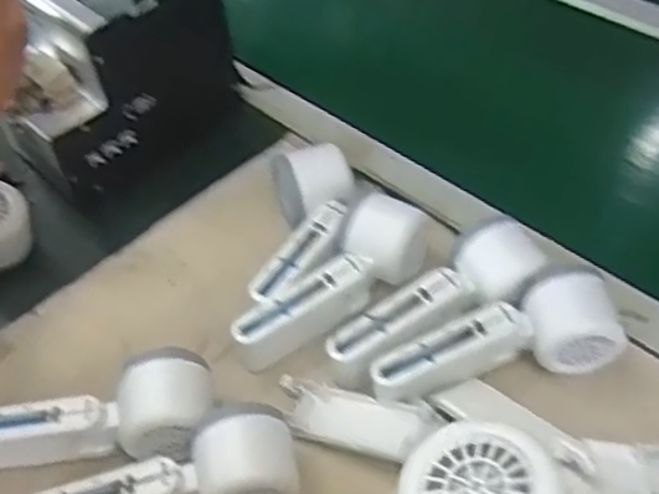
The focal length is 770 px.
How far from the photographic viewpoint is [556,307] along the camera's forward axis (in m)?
0.49

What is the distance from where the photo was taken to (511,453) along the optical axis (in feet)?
0.87

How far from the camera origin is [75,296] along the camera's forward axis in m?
0.60

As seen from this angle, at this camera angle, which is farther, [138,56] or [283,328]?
[138,56]

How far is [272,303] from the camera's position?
20.85 inches

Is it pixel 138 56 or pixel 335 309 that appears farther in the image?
pixel 138 56

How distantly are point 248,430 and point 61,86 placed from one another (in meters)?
0.34

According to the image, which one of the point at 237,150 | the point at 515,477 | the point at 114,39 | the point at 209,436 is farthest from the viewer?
the point at 237,150

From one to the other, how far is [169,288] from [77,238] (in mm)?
239

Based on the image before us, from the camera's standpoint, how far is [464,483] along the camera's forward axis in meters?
0.26

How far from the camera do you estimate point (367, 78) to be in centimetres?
202.4

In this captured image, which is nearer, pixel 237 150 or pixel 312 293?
pixel 312 293

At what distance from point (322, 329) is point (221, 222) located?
0.14 metres

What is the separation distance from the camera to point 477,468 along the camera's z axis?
26.6cm

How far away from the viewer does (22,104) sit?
2.105 feet

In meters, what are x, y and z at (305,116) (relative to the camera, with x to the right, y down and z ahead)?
(-0.021, -0.118, 0.704)

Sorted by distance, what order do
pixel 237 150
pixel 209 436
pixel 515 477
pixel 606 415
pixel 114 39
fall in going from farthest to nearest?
pixel 237 150
pixel 114 39
pixel 606 415
pixel 209 436
pixel 515 477

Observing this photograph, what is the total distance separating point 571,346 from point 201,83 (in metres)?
0.42

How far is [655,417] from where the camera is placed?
0.49 m

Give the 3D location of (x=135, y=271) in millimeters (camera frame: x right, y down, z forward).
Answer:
(-153, 19, 616)

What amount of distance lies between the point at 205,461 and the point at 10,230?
0.885ft

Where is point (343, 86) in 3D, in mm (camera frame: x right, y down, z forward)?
(37, -434, 2116)

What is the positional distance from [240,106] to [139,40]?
0.352 ft
